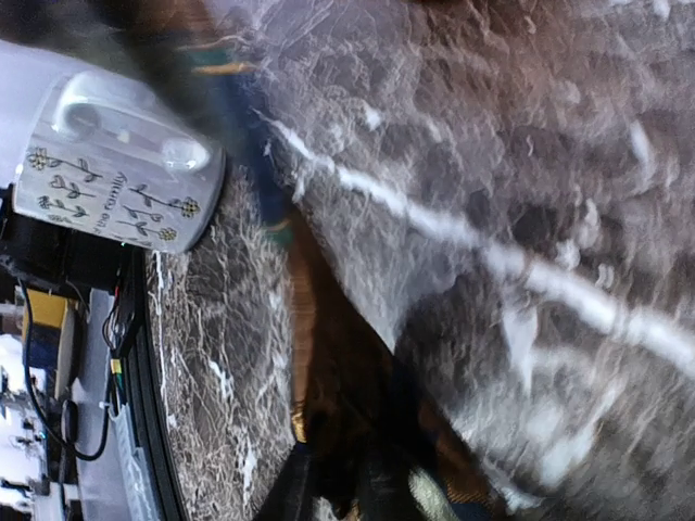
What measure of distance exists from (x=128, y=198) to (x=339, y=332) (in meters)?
0.147

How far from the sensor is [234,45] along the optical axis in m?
0.302

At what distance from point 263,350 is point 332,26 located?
0.556 ft

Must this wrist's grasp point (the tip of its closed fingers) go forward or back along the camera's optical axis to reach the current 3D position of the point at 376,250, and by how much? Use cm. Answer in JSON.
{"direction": "forward", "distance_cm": 2.4}

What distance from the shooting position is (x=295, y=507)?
0.198ft

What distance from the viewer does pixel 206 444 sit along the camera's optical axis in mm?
168

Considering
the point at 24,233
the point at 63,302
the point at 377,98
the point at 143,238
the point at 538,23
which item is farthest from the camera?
the point at 63,302

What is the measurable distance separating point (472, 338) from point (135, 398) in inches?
11.28

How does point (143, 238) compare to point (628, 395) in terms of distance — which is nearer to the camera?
point (628, 395)

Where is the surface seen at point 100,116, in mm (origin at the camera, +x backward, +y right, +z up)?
(-149, -117, 71)

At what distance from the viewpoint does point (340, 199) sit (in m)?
0.136

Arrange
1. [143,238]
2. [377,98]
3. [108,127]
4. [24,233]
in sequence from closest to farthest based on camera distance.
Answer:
[377,98]
[108,127]
[143,238]
[24,233]

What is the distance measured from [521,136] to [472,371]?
63 mm

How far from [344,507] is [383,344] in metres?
0.048

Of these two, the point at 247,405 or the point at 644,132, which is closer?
the point at 644,132

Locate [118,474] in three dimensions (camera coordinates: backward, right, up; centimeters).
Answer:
(-27.1, -20.8, -20.3)

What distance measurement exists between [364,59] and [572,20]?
0.091 m

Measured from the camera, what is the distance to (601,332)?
6.5 cm

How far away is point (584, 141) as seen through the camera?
75 mm

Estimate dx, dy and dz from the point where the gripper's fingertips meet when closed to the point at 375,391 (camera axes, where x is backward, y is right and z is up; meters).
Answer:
(-0.001, 0.010, 0.017)

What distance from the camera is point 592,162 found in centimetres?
7.3

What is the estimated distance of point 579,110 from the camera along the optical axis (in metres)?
0.077

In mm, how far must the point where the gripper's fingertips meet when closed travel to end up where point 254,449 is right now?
63

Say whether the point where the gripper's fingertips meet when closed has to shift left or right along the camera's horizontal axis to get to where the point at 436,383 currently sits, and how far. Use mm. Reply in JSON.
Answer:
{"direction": "right", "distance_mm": 25}

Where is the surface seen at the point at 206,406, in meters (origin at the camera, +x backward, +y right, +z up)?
(-0.174, -0.067, -0.075)

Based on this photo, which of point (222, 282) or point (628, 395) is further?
point (222, 282)

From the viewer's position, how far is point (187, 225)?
20.7 centimetres
